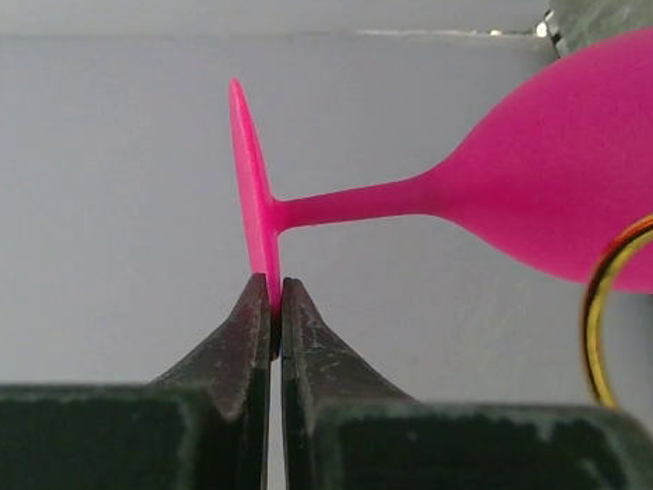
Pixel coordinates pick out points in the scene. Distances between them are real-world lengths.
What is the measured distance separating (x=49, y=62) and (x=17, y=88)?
0.03 meters

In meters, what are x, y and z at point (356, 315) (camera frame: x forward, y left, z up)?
(0.387, -0.020, -0.049)

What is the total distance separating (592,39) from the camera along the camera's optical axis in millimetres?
456

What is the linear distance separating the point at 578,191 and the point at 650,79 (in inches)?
1.22

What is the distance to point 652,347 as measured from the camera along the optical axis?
44.8 centimetres

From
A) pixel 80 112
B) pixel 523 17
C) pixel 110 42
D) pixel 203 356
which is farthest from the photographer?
pixel 523 17

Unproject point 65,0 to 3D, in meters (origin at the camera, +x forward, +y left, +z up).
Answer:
(0.361, 0.182, 0.171)

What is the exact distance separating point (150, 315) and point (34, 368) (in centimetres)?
7.4

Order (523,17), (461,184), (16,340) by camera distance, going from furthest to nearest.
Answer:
1. (523,17)
2. (16,340)
3. (461,184)

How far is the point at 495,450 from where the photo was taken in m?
0.03

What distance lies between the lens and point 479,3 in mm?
478

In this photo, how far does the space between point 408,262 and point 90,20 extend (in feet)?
0.96

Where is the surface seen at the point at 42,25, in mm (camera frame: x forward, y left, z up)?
(375, 206, 159)

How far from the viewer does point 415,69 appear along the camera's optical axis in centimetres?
47.8

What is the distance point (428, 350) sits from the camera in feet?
1.29

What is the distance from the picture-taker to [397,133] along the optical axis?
0.45 metres

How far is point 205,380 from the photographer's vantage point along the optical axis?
0.265ft

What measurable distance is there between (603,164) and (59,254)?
1.032 feet

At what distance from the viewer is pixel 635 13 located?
418 millimetres

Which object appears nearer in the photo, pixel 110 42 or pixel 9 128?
pixel 9 128

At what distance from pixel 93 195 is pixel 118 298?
7.4 cm

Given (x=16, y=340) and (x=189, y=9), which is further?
(x=189, y=9)

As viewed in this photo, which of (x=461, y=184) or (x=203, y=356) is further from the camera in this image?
(x=461, y=184)
